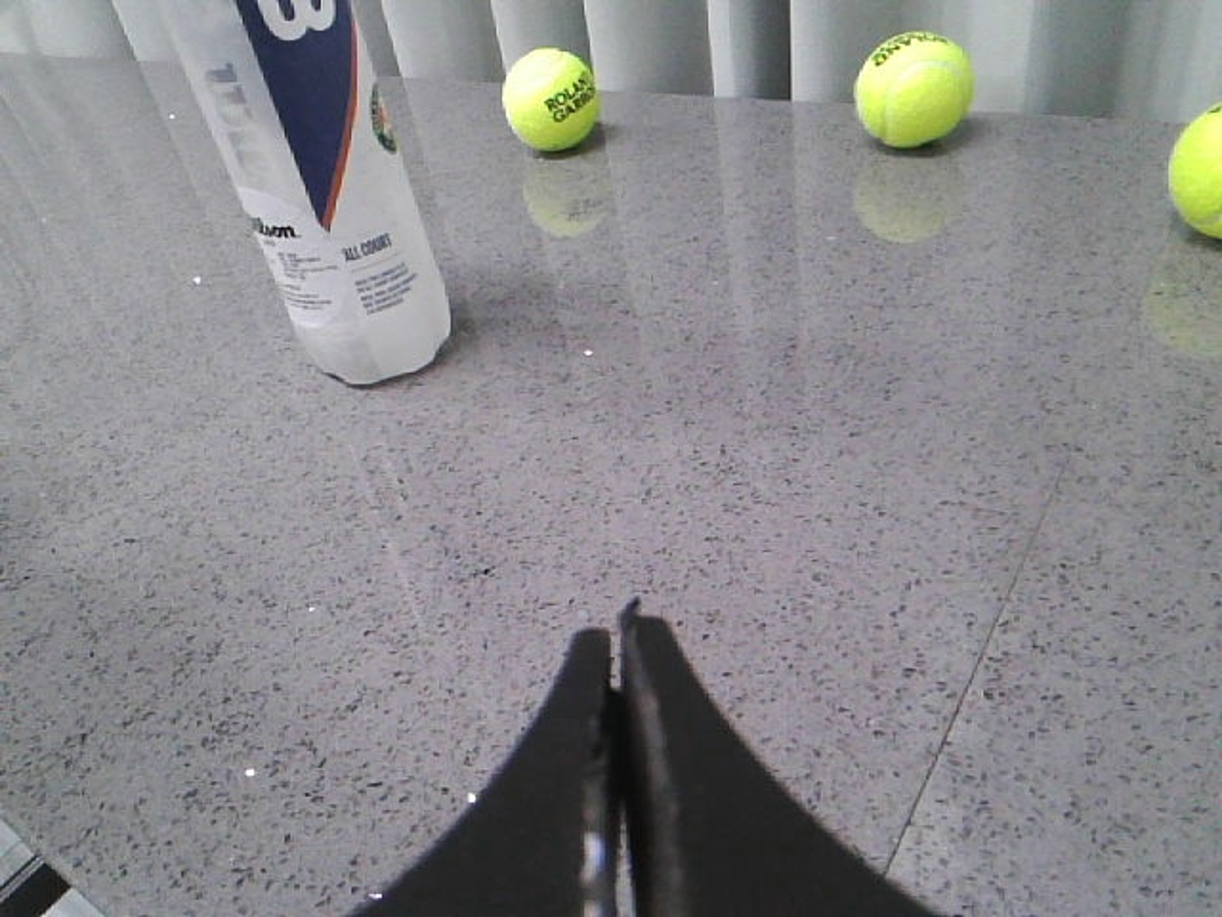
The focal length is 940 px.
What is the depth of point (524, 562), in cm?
34.3
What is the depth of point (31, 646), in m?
0.344
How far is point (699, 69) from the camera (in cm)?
75.0
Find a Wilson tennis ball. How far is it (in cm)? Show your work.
Position in the image: (1194, 170)
Edges: (1195, 119), (1195, 228)
Size in pixels = 228 - 119 = 109 px
Actual size ~ 5.1 cm
Distance from the camera = focal length * actual size / size in pixels = 940 * 5.1 / 109 = 44.0 cm
